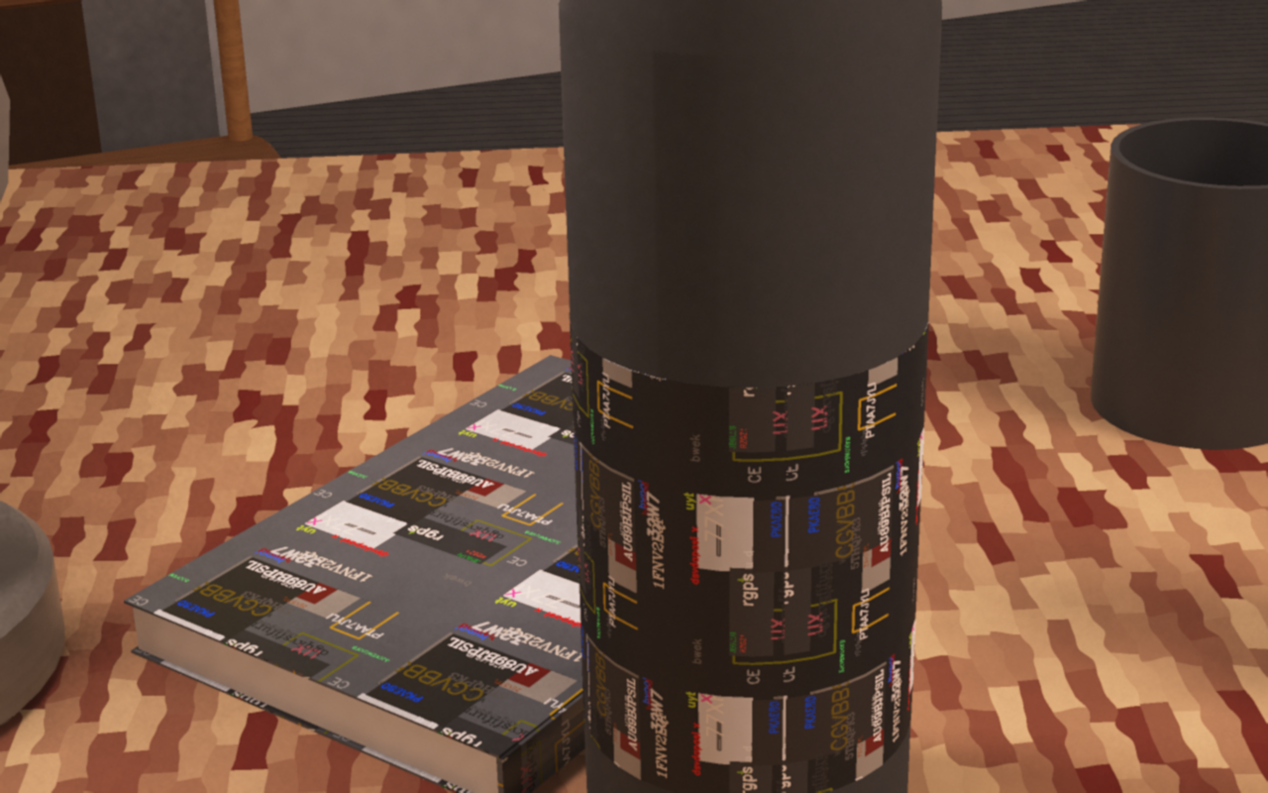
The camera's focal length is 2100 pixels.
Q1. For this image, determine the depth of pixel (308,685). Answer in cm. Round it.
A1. 63

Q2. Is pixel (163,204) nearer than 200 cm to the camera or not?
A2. yep

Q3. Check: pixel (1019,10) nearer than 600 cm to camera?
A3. yep

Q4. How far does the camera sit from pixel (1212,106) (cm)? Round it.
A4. 394

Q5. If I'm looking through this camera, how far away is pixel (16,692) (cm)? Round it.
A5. 63

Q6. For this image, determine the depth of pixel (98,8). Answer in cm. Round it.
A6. 300

